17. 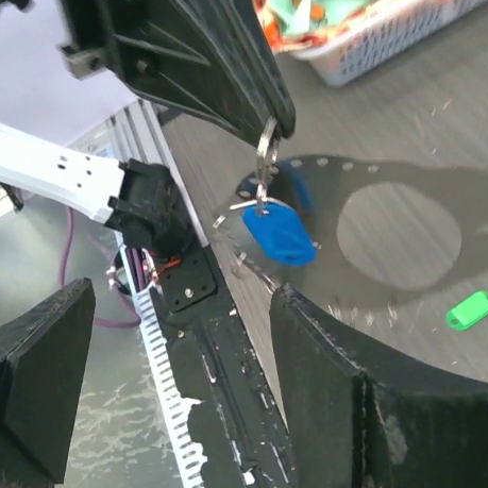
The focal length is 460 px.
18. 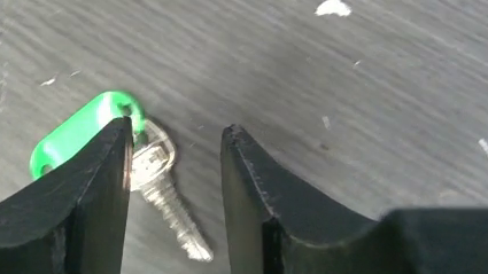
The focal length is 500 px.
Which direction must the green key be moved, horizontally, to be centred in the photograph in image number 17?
left
